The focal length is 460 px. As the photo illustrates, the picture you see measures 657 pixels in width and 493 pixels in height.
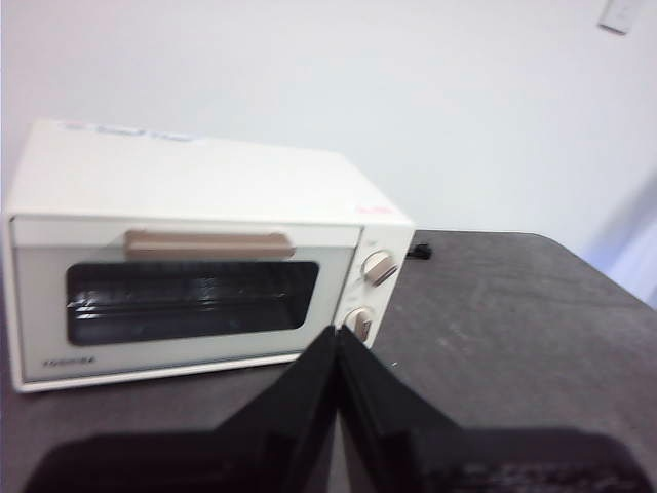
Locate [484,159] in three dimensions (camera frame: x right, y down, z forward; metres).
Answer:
(0.310, -0.184, 0.984)

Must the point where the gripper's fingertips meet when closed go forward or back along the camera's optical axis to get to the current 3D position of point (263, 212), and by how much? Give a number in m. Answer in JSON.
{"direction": "forward", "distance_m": 0.297}

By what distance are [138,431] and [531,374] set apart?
51.0cm

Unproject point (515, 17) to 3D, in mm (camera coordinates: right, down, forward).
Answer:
(315, -403, 823)

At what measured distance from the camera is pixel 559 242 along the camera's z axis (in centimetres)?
124.1

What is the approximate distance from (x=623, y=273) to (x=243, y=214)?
4.685 ft

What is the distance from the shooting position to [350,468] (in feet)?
0.37

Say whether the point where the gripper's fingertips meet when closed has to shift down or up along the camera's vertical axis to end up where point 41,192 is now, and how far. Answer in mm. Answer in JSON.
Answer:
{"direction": "up", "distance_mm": 71}

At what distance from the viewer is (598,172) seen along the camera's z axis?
1.14 m

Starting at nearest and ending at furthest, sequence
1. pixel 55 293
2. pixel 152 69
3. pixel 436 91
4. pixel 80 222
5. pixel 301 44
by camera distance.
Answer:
pixel 80 222, pixel 55 293, pixel 152 69, pixel 301 44, pixel 436 91

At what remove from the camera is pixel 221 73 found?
699mm

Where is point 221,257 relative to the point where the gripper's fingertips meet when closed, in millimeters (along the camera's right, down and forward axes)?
(-95, -21, 258)

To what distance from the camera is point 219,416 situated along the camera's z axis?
470 mm

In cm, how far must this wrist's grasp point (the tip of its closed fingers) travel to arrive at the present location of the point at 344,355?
1.5

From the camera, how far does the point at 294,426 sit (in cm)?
7.9

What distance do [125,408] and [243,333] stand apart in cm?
13.0

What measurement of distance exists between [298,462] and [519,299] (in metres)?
0.84

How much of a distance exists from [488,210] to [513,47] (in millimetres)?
355

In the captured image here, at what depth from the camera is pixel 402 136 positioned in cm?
87.7

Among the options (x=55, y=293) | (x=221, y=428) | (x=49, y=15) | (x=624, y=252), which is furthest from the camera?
(x=624, y=252)

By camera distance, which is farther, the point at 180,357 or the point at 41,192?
the point at 180,357

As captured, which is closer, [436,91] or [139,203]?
[139,203]

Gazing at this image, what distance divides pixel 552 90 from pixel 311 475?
102.5 cm

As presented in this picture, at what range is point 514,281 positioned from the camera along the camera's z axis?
90.2 cm

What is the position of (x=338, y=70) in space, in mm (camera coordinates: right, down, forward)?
(3, -288, 761)

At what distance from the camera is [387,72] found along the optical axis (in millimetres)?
794
